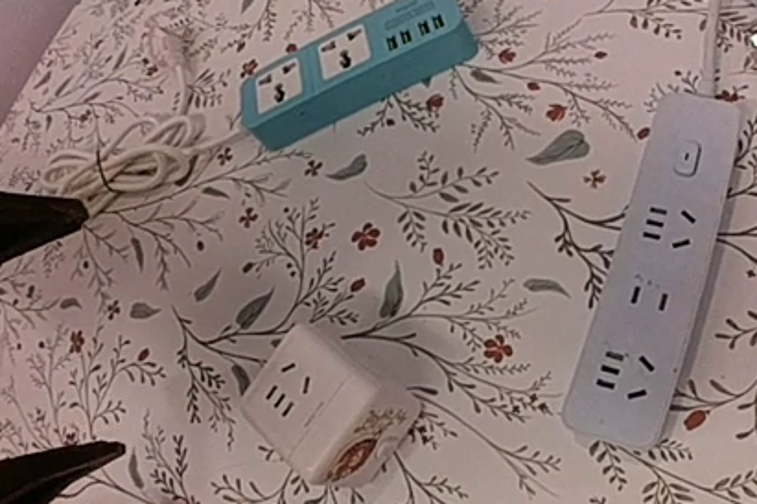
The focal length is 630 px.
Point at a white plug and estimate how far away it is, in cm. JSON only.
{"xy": [317, 405], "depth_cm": 26.4}
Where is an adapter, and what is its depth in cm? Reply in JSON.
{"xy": [415, 37], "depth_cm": 36.7}
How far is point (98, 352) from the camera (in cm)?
40.1
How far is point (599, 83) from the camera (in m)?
0.348
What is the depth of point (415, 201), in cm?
35.8
